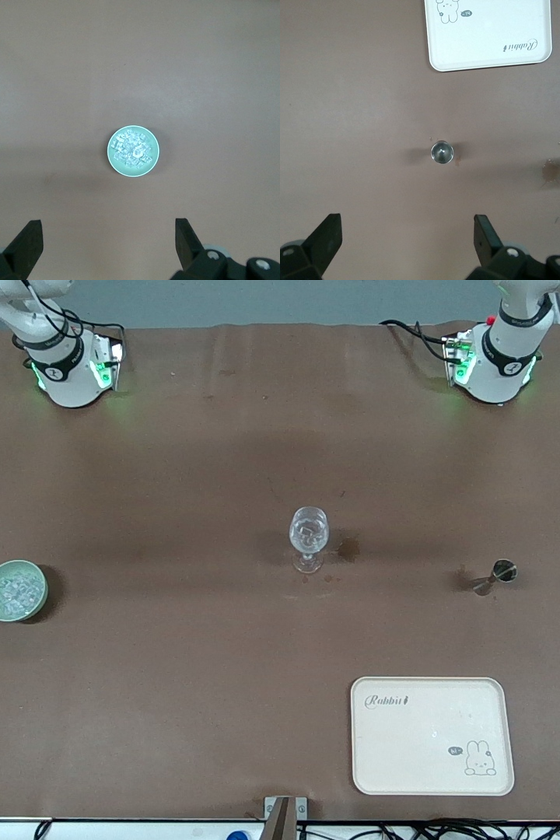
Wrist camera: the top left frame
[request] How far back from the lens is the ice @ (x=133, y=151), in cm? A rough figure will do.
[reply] ~62 centimetres.
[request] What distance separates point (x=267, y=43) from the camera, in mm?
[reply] ~632 millimetres.
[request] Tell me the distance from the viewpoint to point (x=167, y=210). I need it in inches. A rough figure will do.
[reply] ~26 inches.
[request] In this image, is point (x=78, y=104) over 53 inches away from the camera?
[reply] No.
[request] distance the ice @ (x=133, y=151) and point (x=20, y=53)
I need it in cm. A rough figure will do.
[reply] ~41 centimetres.
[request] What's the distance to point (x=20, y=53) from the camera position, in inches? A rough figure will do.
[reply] ~23 inches.
